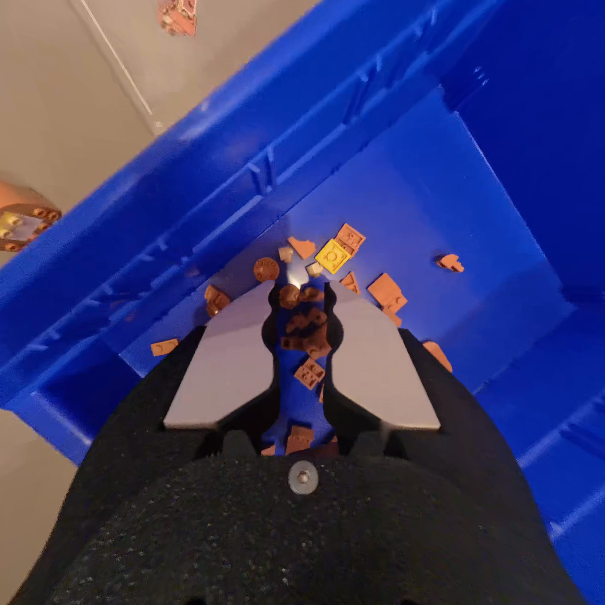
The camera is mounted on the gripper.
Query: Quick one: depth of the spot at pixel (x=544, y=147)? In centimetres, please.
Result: It's roughly 13.7 centimetres from the lens.
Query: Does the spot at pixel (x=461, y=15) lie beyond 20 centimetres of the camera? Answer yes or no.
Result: no
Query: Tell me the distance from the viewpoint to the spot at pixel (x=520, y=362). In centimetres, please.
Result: Somewhere near 18.3 centimetres.
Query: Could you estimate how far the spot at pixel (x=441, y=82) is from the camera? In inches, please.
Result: 6.1 inches from the camera.
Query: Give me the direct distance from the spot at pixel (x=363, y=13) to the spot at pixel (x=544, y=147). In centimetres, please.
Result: Close to 13.9 centimetres.
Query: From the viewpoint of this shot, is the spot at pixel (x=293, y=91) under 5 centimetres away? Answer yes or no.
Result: no
